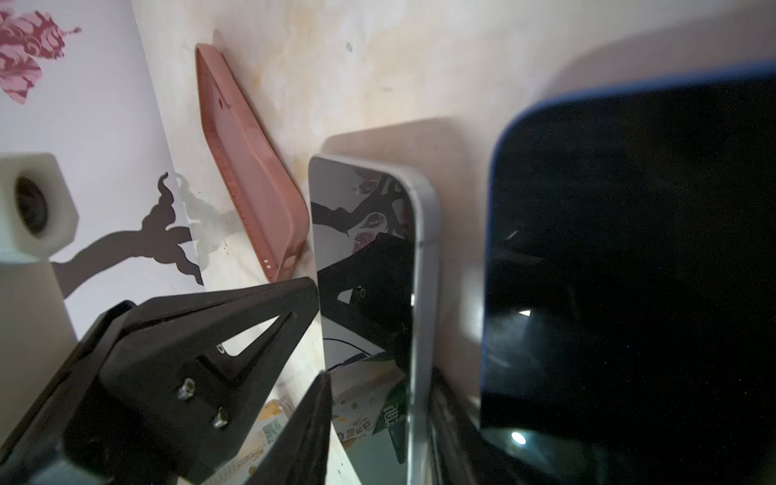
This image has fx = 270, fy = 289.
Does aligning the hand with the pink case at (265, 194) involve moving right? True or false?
false
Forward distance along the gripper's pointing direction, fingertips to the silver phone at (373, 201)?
1.6 centimeters in the pointing direction.
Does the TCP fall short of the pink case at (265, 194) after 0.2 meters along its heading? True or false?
false
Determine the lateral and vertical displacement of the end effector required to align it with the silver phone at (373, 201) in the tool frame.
Move the gripper 0.2 centimeters left and 5.9 centimeters up.
